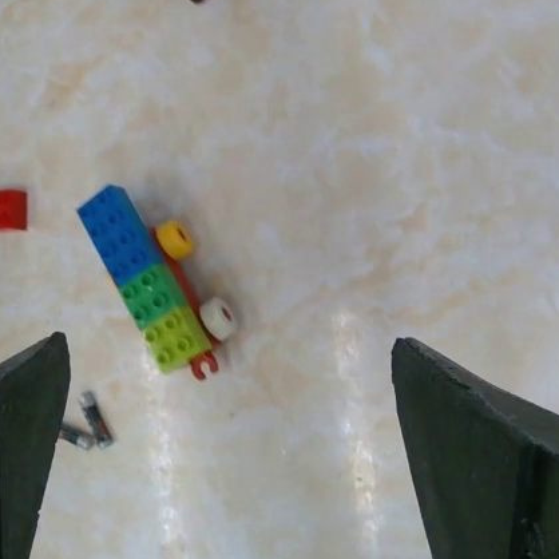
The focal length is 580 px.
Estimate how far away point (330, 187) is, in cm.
38.6
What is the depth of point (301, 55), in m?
0.40
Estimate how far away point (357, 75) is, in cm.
38.2
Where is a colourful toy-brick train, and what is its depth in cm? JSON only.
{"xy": [183, 324], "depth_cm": 36.5}
